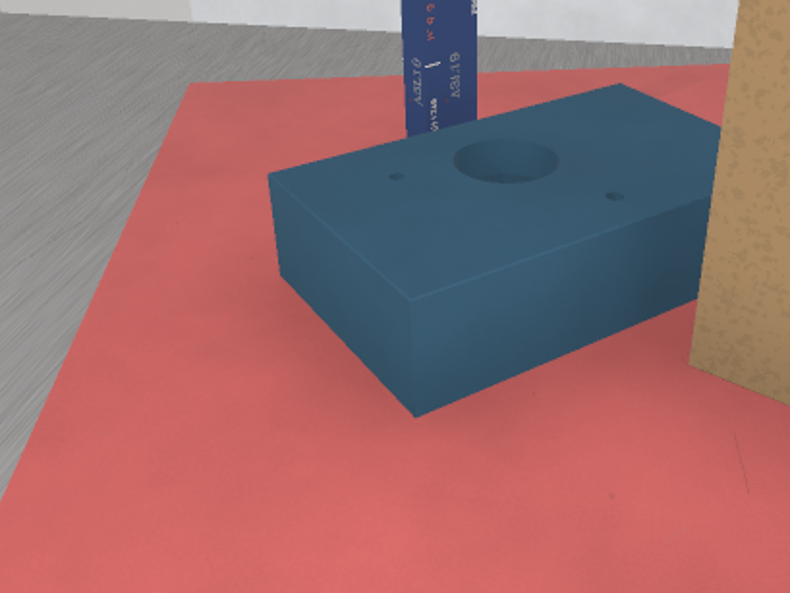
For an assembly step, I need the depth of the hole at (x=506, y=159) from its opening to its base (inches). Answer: approximately 0.5 inches
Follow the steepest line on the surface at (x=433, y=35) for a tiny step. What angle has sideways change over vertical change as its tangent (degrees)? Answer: approximately 0°
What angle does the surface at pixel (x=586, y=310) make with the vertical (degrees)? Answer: approximately 0°
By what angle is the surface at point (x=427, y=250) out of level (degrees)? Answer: approximately 0°
